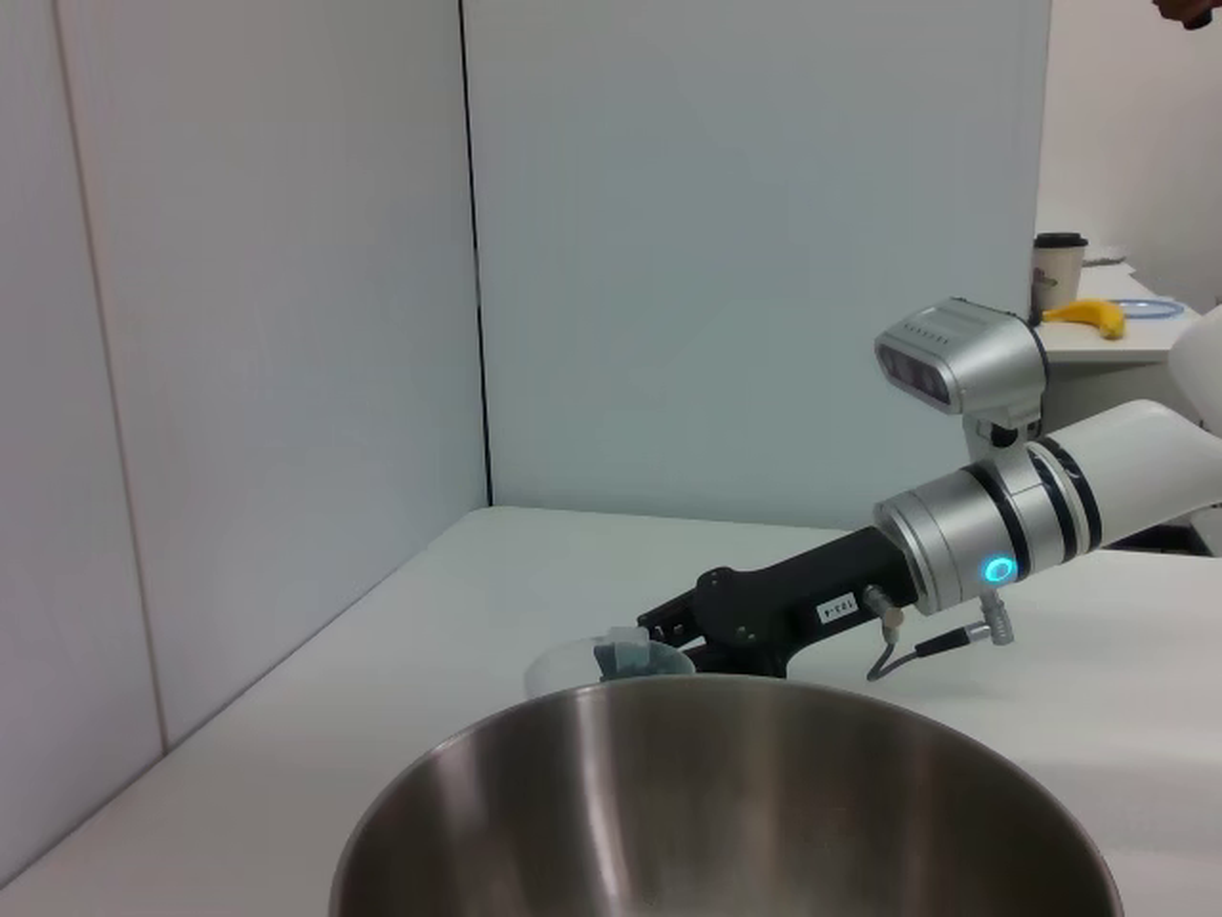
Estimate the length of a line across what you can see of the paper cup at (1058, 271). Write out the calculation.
True size ≈ 11.4 cm
Edges: (1057, 305), (1061, 233)
Apparent size = √((1061 - 1057)² + (305 - 233)²) = 72 px
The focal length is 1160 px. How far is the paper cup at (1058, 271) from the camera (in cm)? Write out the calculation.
Depth = focal length · true size / apparent size = 1160 · 11.4 / 72 = 183.7 cm
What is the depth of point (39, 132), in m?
0.467
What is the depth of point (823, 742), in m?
0.405
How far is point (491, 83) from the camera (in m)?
0.832
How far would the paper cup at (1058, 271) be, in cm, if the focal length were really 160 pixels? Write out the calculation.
Depth = focal length · true size / apparent size = 160 · 11.4 / 72 = 25.3 cm
